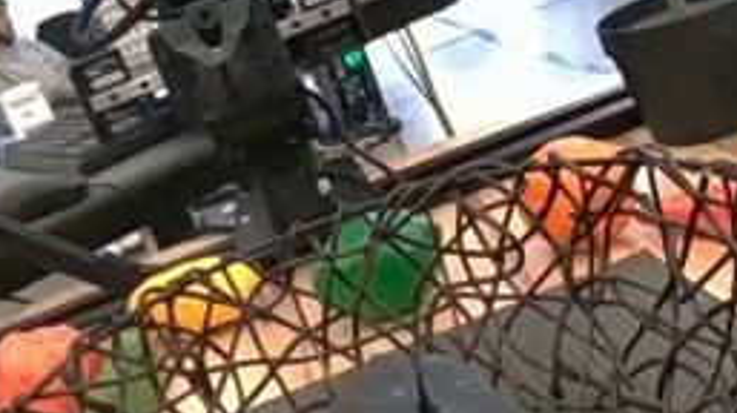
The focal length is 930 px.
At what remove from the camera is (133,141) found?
111.2 cm

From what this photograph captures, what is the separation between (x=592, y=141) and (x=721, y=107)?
0.101 meters

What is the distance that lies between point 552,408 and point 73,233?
0.679 m

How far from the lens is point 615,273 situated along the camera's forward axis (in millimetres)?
554

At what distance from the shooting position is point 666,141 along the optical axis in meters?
0.729

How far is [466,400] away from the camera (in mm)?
91

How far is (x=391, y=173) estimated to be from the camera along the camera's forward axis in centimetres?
82.7

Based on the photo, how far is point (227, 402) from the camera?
1.888ft

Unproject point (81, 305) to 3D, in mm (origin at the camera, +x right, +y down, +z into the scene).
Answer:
(-246, 85, 787)

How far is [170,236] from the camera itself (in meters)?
1.043

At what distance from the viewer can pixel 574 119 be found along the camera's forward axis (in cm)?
80.9

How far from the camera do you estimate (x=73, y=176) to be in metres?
1.113

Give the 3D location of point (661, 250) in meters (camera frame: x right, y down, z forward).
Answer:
(0.176, 0.027, 0.567)

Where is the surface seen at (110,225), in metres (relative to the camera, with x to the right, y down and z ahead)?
(-0.281, 0.021, 1.004)
